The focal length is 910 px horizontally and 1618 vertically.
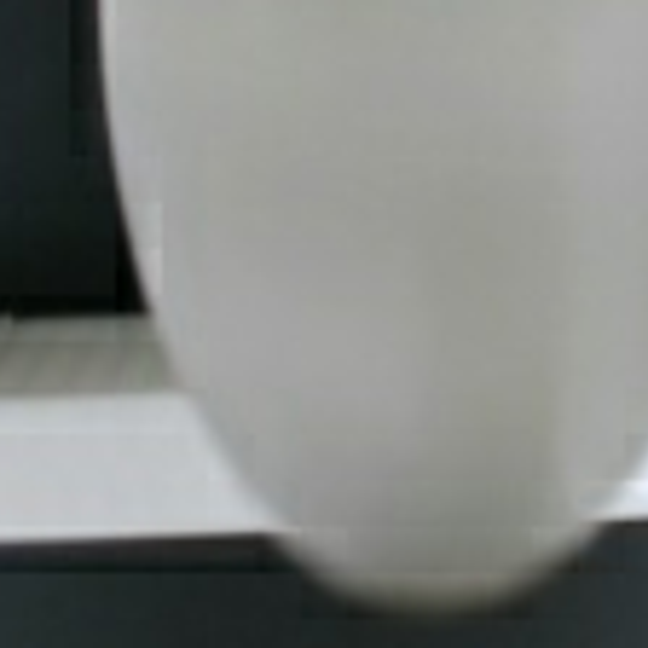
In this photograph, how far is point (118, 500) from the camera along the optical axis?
0.217 metres

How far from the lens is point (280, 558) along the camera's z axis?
0.824 ft

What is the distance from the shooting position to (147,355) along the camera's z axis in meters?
0.224

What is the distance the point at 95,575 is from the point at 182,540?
25 mm

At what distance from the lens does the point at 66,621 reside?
261 mm

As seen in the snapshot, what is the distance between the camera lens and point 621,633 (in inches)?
9.68

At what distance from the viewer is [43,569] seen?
259 mm

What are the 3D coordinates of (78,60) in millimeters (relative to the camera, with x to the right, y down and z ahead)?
(-60, -36, 229)

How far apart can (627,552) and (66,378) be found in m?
0.146

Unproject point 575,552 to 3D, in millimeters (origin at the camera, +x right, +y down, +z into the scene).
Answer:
(68, 35, 242)

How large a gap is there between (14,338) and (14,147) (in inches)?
1.06

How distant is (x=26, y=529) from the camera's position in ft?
0.726

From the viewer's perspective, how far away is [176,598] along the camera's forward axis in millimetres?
256

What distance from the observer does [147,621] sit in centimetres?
25.9

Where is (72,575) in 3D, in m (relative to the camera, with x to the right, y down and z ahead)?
(-0.068, 0.039, 0.258)

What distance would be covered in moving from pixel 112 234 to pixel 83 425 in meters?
0.034

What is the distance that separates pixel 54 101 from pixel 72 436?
0.049 meters
